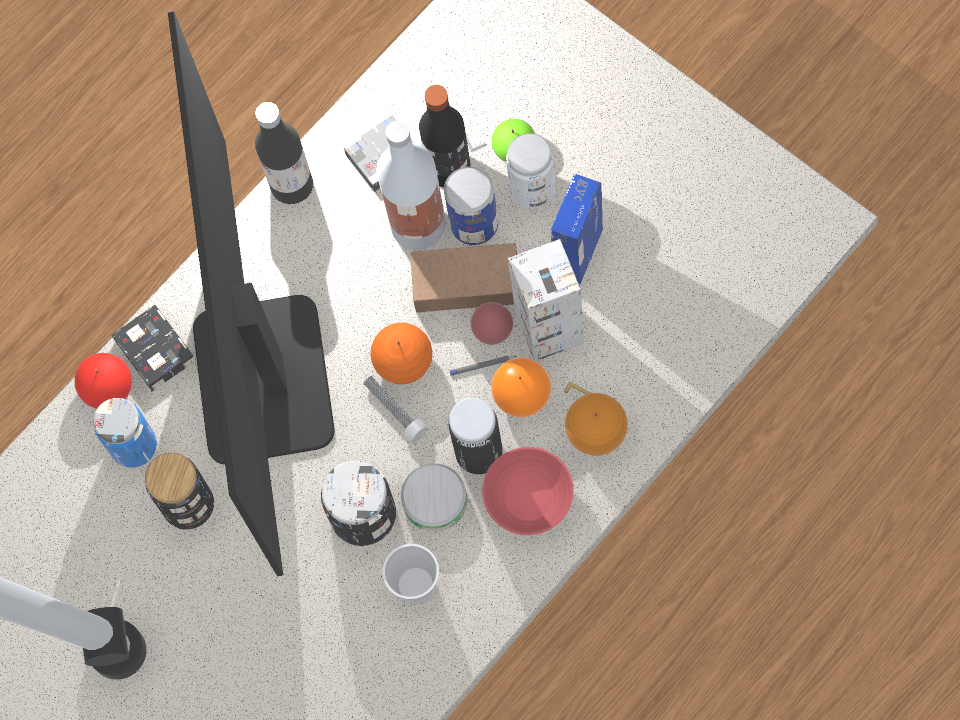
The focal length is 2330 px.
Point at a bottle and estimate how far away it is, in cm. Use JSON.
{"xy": [410, 190], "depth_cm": 298.3}
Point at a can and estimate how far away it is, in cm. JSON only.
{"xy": [471, 205], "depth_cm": 304.9}
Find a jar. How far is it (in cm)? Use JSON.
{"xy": [531, 170], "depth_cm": 306.1}
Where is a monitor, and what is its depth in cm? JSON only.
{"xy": [246, 349], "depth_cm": 292.5}
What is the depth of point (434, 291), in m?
3.095
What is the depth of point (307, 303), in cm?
313.8
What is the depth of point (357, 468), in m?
2.951
